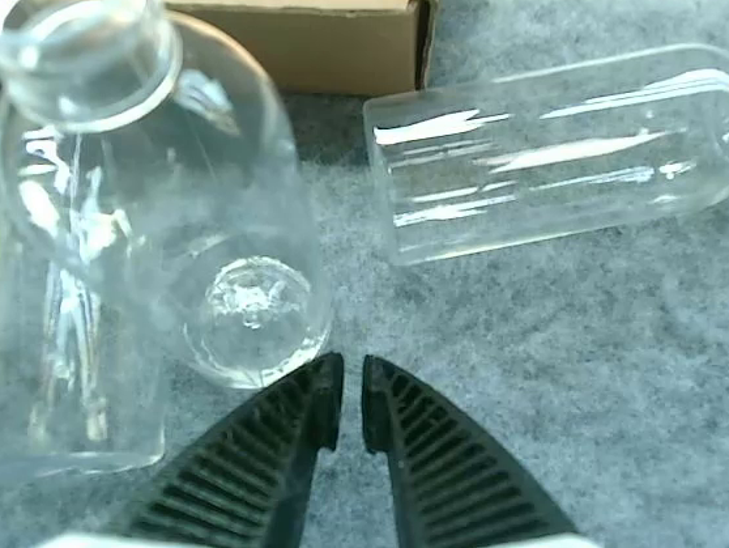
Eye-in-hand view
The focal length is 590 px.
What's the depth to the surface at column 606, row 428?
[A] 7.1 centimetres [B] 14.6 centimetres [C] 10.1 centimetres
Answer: B
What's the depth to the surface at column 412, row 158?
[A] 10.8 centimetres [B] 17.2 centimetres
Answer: B
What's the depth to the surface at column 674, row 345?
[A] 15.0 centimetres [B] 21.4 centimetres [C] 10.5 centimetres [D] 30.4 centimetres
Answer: A
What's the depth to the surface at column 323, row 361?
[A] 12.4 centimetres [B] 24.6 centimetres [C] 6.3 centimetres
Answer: A
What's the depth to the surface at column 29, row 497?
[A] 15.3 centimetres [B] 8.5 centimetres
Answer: A
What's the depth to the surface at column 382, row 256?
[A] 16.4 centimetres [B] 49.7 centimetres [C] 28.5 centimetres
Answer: A
